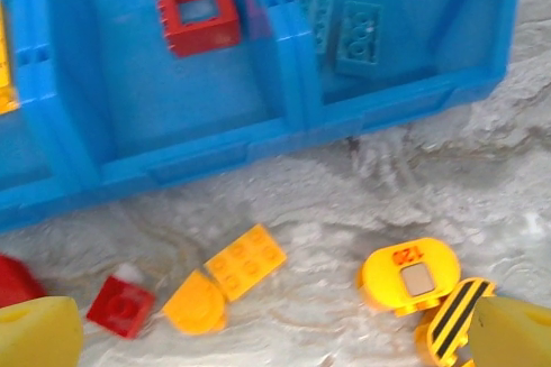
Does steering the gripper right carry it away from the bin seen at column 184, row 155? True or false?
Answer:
true
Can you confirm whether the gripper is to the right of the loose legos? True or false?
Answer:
true
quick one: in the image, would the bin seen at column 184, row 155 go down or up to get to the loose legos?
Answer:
down
